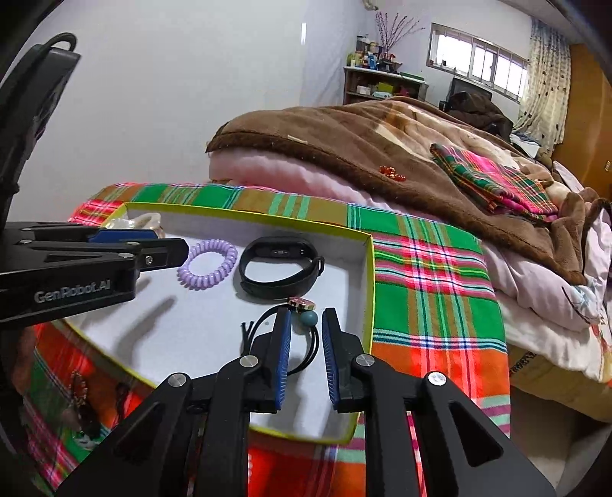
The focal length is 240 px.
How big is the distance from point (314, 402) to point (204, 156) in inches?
47.06

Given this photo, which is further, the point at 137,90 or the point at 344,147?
the point at 137,90

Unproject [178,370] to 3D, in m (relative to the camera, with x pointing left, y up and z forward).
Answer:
(0.086, -0.077, 0.130)

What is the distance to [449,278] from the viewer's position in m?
0.19

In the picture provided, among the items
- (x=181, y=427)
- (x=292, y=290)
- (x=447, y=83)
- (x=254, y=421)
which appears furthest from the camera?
(x=447, y=83)

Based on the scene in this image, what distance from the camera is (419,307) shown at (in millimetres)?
172

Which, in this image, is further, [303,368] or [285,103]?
[285,103]

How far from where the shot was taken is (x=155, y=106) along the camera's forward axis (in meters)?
0.67

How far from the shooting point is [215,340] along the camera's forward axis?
0.489 ft

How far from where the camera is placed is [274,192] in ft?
0.89

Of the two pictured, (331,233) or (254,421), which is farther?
(331,233)

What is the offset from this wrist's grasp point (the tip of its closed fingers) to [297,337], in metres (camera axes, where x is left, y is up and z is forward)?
(0.006, -0.018, 0.025)

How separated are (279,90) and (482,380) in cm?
159.6

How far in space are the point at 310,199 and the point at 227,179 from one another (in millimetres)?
269

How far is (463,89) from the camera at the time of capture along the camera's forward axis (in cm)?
136.9

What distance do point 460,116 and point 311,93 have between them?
48.74 inches

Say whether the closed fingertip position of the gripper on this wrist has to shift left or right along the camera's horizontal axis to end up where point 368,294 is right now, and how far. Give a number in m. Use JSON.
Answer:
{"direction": "right", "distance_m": 0.042}

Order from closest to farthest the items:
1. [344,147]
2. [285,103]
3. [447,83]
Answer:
[344,147]
[285,103]
[447,83]

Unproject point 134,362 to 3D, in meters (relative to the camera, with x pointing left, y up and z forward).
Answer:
(0.126, -0.078, 0.128)

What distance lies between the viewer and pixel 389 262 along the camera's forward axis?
204 mm

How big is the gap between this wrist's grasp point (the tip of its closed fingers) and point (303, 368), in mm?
34

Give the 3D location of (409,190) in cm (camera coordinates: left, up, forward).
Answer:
(-16.8, 10.6, 34.2)

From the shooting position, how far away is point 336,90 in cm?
168.2

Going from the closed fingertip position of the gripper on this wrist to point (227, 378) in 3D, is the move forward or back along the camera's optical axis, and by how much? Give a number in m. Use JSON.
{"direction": "back", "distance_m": 0.062}

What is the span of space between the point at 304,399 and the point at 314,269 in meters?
0.09

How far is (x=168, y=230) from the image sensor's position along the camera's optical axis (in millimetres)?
225

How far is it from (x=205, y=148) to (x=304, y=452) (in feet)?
4.01
